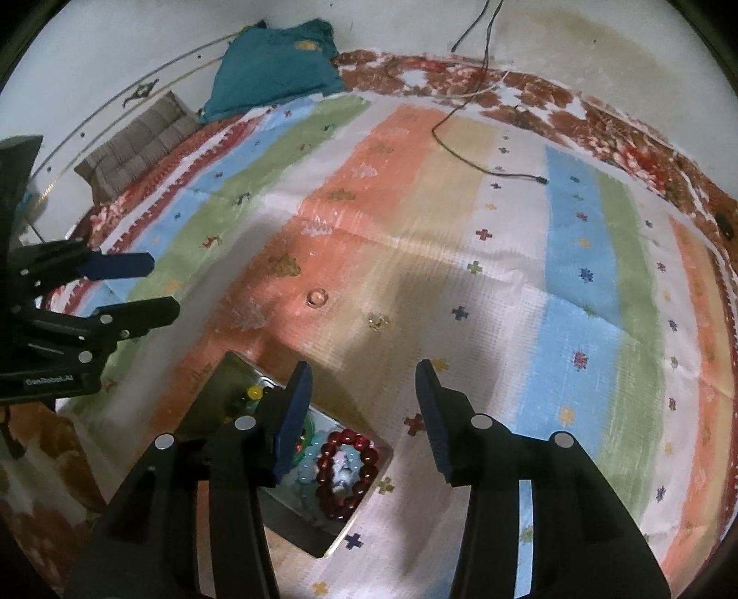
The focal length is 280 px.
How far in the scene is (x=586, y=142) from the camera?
43.9 centimetres

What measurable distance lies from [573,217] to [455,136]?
25.2cm

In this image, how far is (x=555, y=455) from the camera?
0.060 metres

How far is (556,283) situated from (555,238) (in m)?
0.077

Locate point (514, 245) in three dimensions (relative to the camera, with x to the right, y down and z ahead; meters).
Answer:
(0.174, -0.067, 0.301)

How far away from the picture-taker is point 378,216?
13.30 inches

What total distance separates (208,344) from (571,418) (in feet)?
1.196

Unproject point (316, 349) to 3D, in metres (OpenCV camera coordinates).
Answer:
(-0.048, 0.044, 0.257)

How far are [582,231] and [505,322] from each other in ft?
0.697

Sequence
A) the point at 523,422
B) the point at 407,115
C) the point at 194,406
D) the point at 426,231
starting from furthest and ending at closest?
the point at 407,115, the point at 426,231, the point at 523,422, the point at 194,406

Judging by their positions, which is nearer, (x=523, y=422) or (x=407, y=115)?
(x=523, y=422)

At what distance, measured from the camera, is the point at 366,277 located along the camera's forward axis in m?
0.296

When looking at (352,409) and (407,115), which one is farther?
(407,115)

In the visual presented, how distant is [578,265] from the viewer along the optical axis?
10.96 inches

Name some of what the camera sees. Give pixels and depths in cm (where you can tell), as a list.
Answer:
- dark red bead bracelet [355,465]
- metal tray [230,369]: 19.8 cm
- black cable [496,174]
- teal cloth [276,64]
- striped cushion [134,142]

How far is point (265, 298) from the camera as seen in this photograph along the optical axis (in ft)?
0.933

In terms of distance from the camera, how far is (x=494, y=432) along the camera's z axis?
7.1 centimetres

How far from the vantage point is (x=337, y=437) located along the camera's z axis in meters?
0.206
